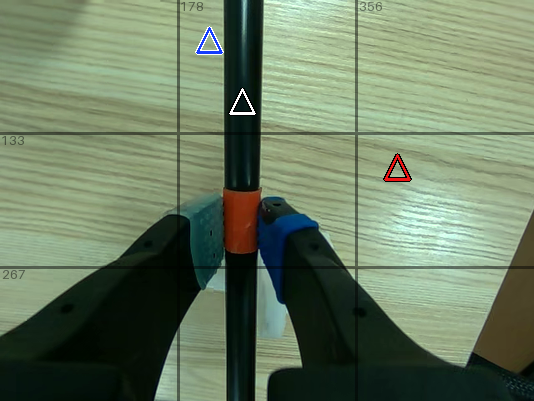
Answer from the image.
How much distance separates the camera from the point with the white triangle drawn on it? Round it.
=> roughly 4 inches
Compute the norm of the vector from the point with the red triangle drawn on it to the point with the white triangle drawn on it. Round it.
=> roughly 5 inches
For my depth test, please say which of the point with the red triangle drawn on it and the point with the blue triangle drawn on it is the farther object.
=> the point with the red triangle drawn on it
